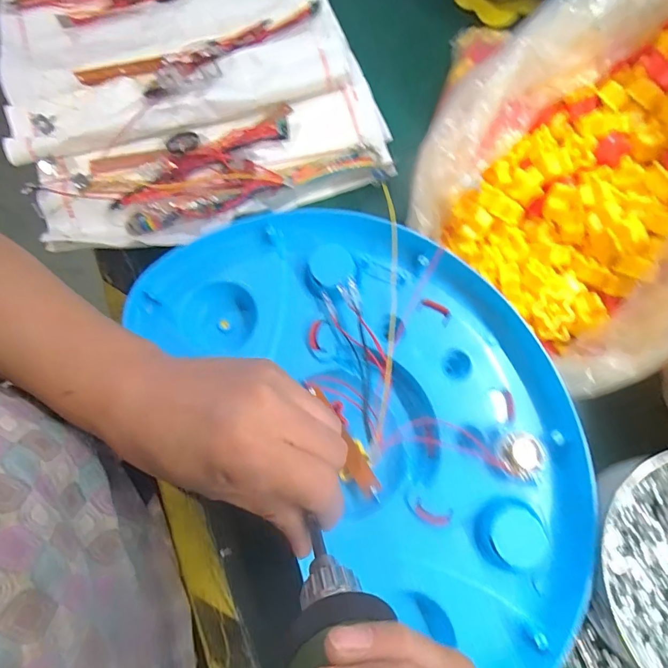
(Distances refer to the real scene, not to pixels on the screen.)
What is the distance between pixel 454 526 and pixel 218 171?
12.53 inches

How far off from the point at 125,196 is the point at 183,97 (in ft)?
0.31

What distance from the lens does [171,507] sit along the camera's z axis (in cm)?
30.5

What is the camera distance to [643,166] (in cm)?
29.9

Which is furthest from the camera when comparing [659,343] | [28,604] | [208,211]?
[208,211]

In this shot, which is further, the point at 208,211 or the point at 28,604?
the point at 208,211

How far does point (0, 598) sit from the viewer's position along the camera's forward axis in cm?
15.3

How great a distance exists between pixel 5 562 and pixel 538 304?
316mm

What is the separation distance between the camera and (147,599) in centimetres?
23.5

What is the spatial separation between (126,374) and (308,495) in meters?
0.11

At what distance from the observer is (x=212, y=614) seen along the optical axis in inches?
11.34

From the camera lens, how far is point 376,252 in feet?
1.02

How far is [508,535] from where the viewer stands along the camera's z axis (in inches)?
9.91

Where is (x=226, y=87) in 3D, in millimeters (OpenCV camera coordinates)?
(-89, -204, 355)

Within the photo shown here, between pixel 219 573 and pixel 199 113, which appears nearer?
pixel 219 573

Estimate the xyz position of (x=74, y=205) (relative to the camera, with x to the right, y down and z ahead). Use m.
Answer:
(-0.206, -0.102, 0.341)

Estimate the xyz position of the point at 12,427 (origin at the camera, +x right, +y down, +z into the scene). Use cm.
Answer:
(-14.6, 4.2, 19.5)

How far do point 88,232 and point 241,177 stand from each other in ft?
0.43

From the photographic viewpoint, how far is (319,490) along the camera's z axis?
19.1 centimetres

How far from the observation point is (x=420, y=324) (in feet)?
0.99

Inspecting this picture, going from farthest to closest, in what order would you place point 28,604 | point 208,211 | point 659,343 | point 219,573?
point 208,211 > point 219,573 > point 659,343 > point 28,604

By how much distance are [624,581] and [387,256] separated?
10.08 inches

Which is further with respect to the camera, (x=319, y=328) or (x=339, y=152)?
(x=339, y=152)
